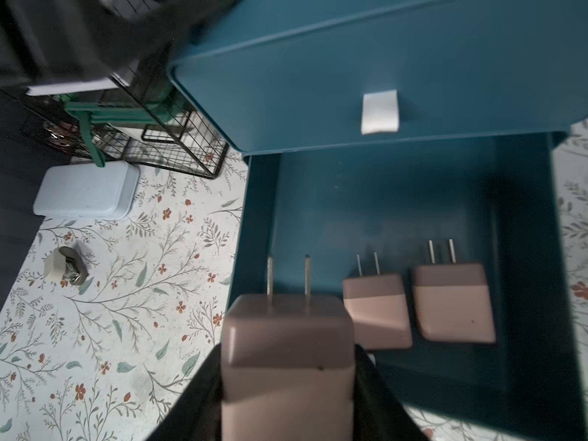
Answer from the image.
Measured from the camera, is pixel (146, 201) farther than pixel (453, 58)? Answer yes or no.
Answer: Yes.
distance camera pixel (303, 116)
Answer in centimeters.
Answer: 13.3 cm.
Of pixel (249, 243) and pixel (192, 371), which one is farther from the camera?
Answer: Pixel (192, 371).
